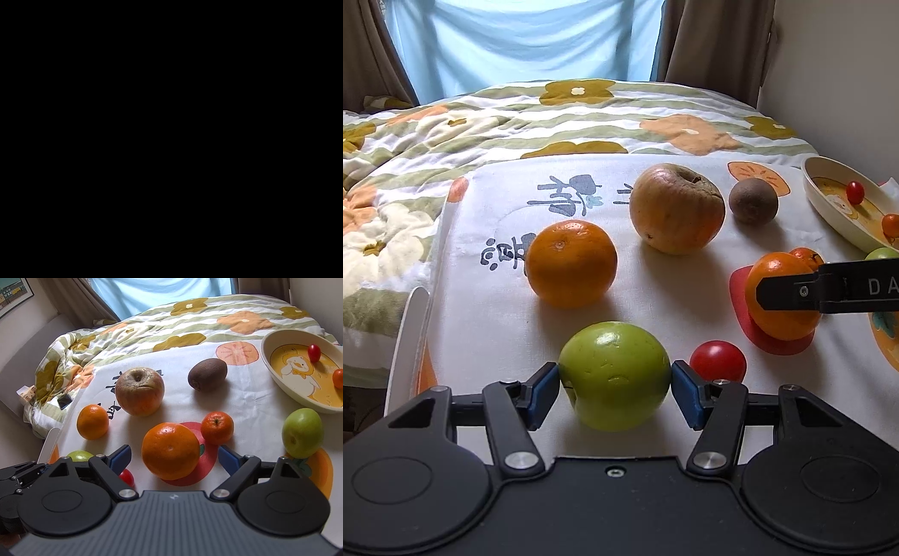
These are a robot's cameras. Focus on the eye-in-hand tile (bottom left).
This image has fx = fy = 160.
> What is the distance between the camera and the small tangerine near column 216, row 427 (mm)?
approximately 169 mm
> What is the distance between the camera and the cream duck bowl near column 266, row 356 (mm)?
approximately 210 mm
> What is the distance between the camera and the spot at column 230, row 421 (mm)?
approximately 172 mm
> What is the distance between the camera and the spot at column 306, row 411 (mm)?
approximately 123 mm
